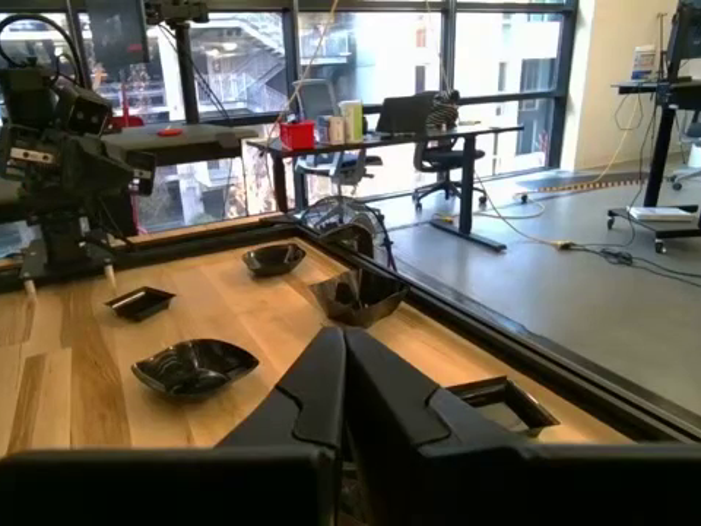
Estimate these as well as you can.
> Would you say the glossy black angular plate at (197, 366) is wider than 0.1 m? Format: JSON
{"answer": false}
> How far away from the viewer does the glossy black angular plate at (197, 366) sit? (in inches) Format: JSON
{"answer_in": 16.6}
